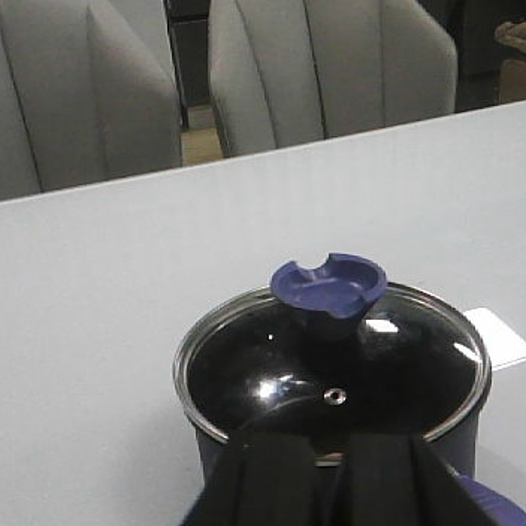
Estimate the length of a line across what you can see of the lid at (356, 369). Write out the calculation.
Real size ≈ 16.9 cm
Opposite edges: (175, 378), (488, 363)
Apparent size = √((488 − 175)² + (378 − 363)²) = 313 px
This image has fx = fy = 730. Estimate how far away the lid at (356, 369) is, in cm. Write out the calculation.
Depth = focal length × real size / apparent size = 730 × 16.9 / 313 = 39.4 cm
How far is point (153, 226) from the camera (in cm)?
77.0
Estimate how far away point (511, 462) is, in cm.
45.3
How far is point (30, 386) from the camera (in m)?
0.544
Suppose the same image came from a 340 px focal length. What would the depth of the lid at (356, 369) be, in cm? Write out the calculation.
Depth = focal length × real size / apparent size = 340 × 16.9 / 313 = 18.4 cm
